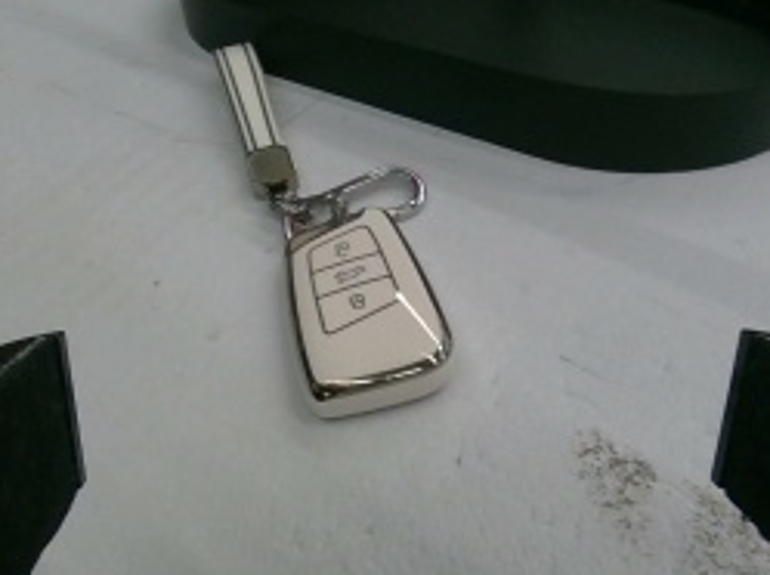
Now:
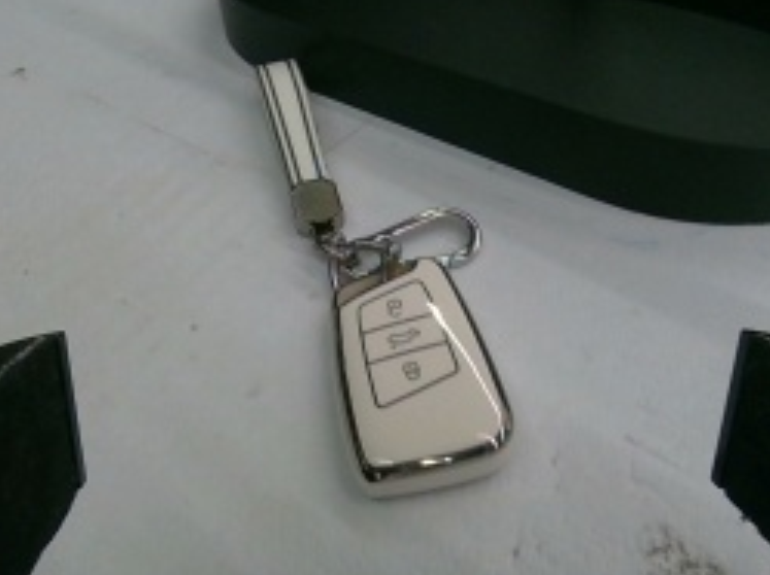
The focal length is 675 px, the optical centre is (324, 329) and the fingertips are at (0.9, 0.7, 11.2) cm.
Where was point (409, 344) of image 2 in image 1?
[355, 279]
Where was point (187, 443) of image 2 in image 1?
[149, 383]
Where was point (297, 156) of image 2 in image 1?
[252, 127]
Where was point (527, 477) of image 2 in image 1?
[468, 395]
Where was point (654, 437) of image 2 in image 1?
[586, 356]
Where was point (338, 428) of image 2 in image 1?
[292, 362]
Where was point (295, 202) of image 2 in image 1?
[251, 168]
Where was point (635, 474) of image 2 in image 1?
[569, 388]
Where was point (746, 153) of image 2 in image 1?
[665, 100]
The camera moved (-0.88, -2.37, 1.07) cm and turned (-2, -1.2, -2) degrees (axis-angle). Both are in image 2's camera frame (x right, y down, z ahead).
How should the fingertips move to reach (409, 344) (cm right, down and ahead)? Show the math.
Match in image 1: (355, 279)
Lens distortion: small
With the camera's turn undone = (355, 279) rotated by (2, 1.2, 2) degrees = (371, 257)
Disparity in y = 257 - 344 = -87 px
Pixels from centre = 257 - 329 = -72 px
Depth = (focal length × move down - pixels from centre × move ahead) / disparity = (675 × (-2.37) - (-72) × 1.07) / (-87) = (-1599.75 - (-77.04)) / (-87) = -1522.71 / (-87) = 17.5 cm
Right of the camera = (x - centre x) × depth / focal length = (409 - 324) × 17.5 / 675 = 2.2 cm
Down from the camera = (y - centre y) × depth / focal length = (344 - 329) × 17.5 / 675 = 0.4 cm
From the fingertips = (right, down, depth) - fingertips = (2.2, 0.4, 17.5) - (0.9, 0.7, 11.2) = (1.3, -0.3, 6.3) cm
Is that point where the fingertips would close? no
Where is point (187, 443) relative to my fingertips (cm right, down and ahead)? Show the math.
Match in image 1: (149, 383)
Lens distortion: small
With the camera's turn undone = (149, 383) rotated by (2, 1.2, 2) degrees = (163, 353)
Disparity in y = 353 - 443 = -90 px
Pixels from centre = 353 - 329 = 24 px
Depth = (focal length × move down - pixels from centre × move ahead) / disparity = (675 × (-2.37) - 24 × 1.07) / (-90) = (-1599.75 - 25.68) / (-90) = -1625.43 / (-90) = 18.1 cm
Right of the camera = (x - centre x) × depth / focal length = (187 - 324) × 18.1 / 675 = -3.7 cm
Down from the camera = (y - centre y) × depth / focal length = (443 - 329) × 18.1 / 675 = 3.1 cm
From the fingertips = (right, down, depth) - fingertips = (-3.7, 3.1, 18.1) - (0.9, 0.7, 11.2) = (-4.6, 2.4, 6.9) cm
Is that point where the fingertips would close? no
